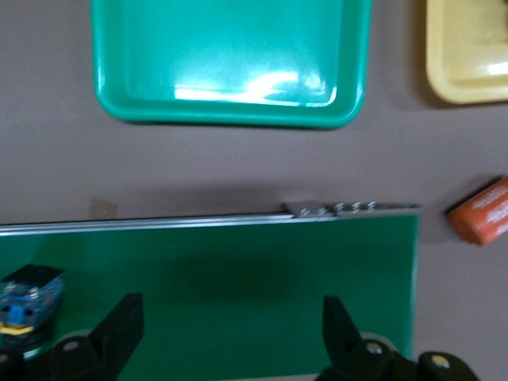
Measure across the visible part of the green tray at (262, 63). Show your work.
Actual size: about 25.2 cm
Edges: (94, 64), (365, 64)
Size in the image = 365 - 94 = 271 px
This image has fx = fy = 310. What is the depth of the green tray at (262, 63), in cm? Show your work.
Distance from the camera = focal length * actual size / size in the image = 310 * 25.2 / 271 = 28.8 cm
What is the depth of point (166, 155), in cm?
31.7
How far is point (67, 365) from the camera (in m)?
0.096
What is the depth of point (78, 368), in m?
0.094
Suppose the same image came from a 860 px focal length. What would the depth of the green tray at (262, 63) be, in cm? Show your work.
Distance from the camera = focal length * actual size / size in the image = 860 * 25.2 / 271 = 80.0 cm
